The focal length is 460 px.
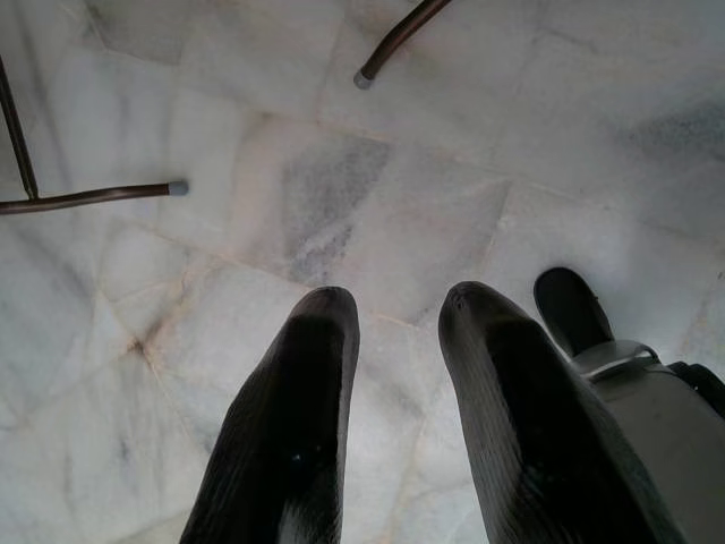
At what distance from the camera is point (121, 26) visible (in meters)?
0.854

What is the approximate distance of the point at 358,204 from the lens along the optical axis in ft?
2.359

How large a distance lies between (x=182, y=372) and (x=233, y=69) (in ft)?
1.805

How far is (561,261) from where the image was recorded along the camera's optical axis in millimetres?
631

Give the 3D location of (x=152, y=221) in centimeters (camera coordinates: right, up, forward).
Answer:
(-40.1, 9.6, 85.4)

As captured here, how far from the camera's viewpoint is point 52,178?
3.035 ft

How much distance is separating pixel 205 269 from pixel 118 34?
47.9cm

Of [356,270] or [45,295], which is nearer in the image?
[356,270]

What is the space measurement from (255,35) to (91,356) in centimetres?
69.6

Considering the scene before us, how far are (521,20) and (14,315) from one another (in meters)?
1.129

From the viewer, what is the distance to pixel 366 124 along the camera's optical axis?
0.708 metres

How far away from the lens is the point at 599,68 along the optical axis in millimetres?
609

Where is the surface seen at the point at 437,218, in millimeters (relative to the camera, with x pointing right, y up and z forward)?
(104, 81, 681)

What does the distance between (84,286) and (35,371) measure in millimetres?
241

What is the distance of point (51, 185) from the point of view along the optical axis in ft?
3.042

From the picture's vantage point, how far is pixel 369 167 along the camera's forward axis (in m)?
0.710

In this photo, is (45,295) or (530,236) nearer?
(530,236)

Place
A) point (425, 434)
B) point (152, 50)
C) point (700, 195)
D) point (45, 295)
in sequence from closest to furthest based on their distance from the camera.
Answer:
point (700, 195)
point (425, 434)
point (152, 50)
point (45, 295)

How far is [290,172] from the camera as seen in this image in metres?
0.754

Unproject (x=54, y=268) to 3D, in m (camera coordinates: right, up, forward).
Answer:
(-0.643, 0.011, 0.939)

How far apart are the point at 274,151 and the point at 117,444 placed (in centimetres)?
66.9

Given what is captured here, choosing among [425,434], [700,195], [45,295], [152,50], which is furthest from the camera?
[45,295]
